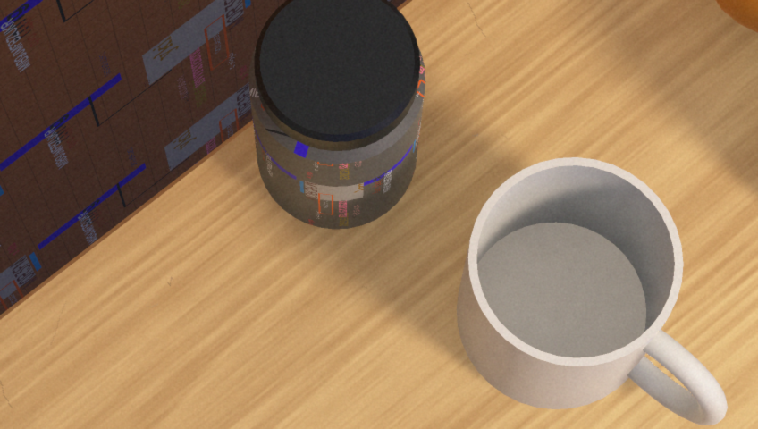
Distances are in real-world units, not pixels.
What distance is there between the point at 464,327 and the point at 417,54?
0.121 m

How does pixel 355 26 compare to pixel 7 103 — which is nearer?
pixel 355 26

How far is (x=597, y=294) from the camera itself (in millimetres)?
920

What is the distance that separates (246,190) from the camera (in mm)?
933

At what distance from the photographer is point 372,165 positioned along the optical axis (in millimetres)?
848

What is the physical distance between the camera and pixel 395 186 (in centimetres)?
89.8

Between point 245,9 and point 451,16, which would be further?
point 245,9

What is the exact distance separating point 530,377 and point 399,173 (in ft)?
0.295

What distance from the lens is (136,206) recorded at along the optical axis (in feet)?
5.059

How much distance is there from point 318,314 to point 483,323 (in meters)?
0.093

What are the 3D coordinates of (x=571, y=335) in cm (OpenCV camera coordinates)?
(7.4, 4.6, 91.6)

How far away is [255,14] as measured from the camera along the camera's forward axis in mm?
1389

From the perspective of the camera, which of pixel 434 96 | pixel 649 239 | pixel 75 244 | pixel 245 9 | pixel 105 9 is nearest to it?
pixel 649 239

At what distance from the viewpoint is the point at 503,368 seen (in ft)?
2.873

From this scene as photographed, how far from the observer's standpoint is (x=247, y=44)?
142.4 centimetres

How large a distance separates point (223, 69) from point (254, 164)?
19.78 inches

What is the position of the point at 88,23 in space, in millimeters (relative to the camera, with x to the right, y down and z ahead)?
(-146, -96, 1212)
